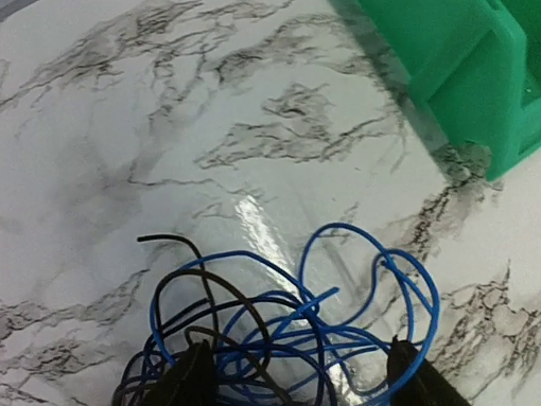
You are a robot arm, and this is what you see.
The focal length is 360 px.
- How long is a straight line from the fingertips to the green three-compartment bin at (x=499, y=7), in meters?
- 0.139 metres
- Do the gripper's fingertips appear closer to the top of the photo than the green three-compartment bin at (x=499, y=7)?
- no
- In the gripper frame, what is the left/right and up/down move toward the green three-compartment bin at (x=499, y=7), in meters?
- right by 0.075 metres, up by 0.098 metres
